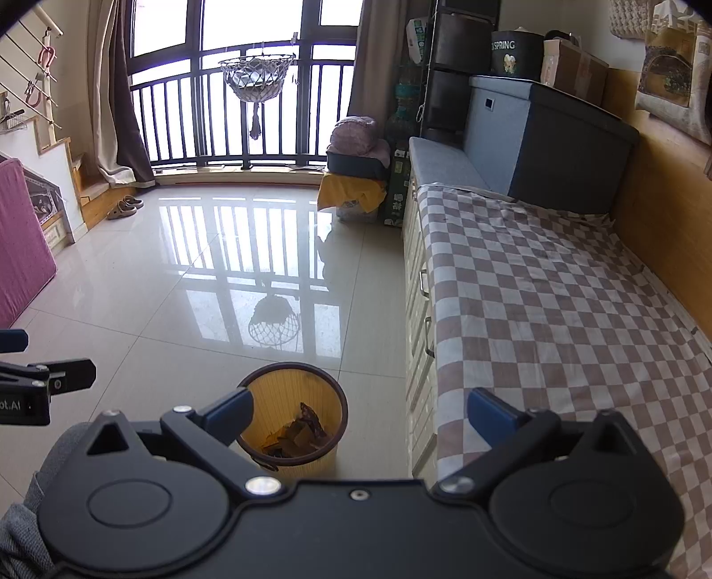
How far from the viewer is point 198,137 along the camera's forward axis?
2095 millimetres

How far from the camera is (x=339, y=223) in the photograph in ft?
6.072

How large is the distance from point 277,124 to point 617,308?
2301mm

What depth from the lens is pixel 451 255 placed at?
1.894 ft

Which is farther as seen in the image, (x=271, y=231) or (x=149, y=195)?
(x=149, y=195)

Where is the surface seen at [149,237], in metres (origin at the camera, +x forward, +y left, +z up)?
(1.647, 1.276, 0.429)

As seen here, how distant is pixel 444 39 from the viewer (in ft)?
3.546

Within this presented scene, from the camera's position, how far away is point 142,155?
2031 mm

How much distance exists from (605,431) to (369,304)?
1.261 meters

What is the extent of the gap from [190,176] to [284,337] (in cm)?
192.9

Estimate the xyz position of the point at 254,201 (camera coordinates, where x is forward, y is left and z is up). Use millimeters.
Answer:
(2037, 723, 716)

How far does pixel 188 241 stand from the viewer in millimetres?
1612

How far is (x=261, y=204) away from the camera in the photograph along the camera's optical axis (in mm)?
2001

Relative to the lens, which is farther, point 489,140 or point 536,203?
point 489,140

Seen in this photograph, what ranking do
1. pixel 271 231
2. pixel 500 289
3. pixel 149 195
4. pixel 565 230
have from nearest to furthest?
pixel 500 289
pixel 565 230
pixel 271 231
pixel 149 195

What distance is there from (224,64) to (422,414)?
6.005ft

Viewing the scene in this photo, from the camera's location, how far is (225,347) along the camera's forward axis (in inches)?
43.13

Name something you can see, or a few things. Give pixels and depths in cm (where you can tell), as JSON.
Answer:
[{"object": "pink mat", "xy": [22, 245]}, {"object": "trash", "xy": [303, 434], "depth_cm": 70.9}, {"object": "bin", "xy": [285, 388], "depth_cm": 76.7}, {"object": "checkered cloth", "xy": [556, 312], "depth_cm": 48.8}]
